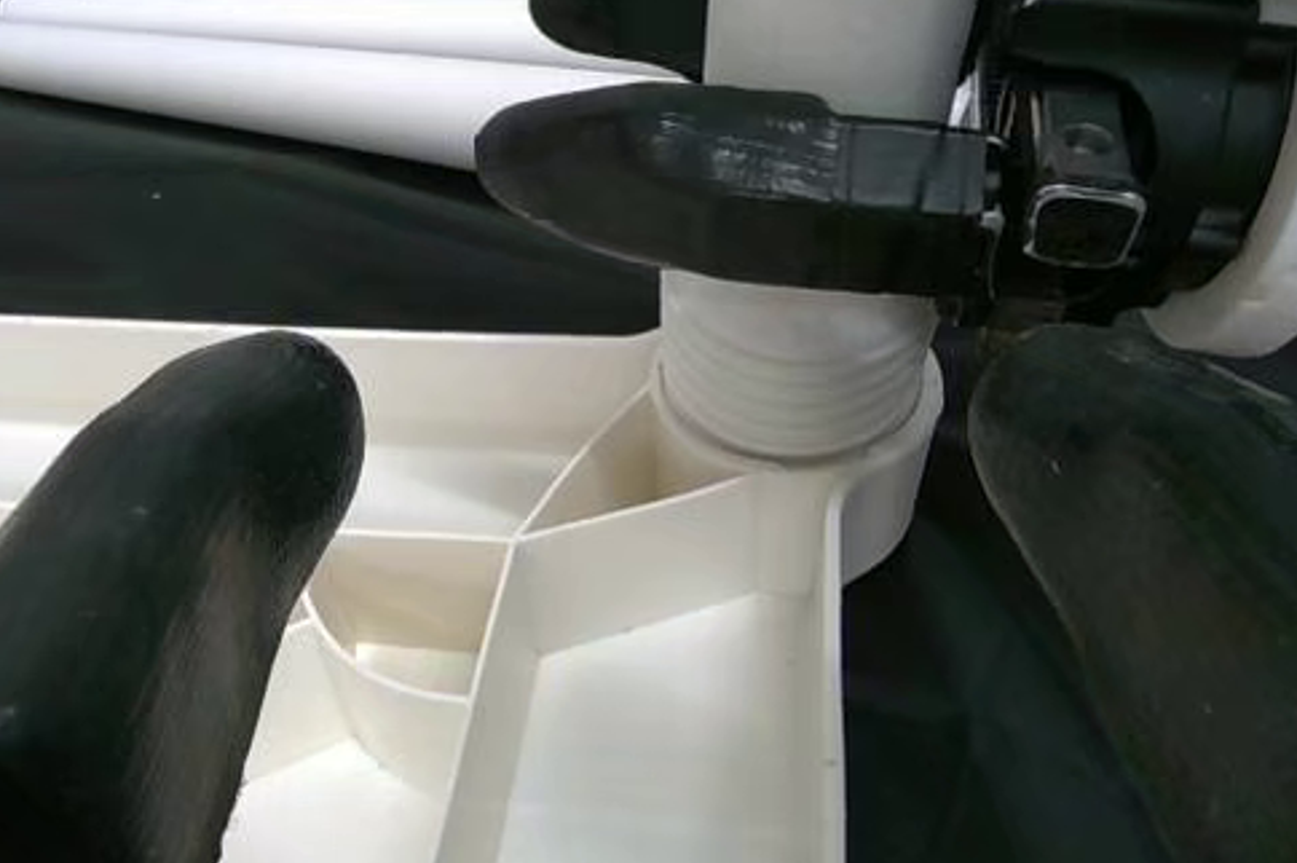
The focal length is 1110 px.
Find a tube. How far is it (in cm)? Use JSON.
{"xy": [400, 105], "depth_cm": 32.4}
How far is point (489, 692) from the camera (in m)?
0.176
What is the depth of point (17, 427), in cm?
24.2
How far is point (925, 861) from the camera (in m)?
0.169
